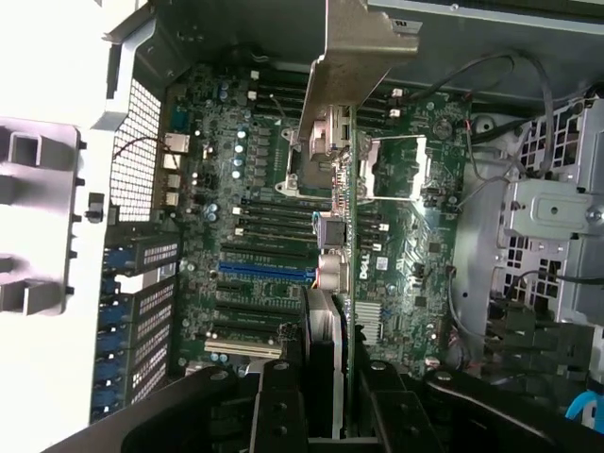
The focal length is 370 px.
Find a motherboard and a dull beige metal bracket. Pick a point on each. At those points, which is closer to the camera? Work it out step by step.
Motherboard: pixel (248, 198), depth: about 37.8 cm
Dull beige metal bracket: pixel (363, 46), depth: about 8.9 cm
Comparison: 8.9 < 37.8
Answer: dull beige metal bracket
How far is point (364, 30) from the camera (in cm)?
8.9
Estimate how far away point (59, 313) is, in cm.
40.4
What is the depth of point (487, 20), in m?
0.248
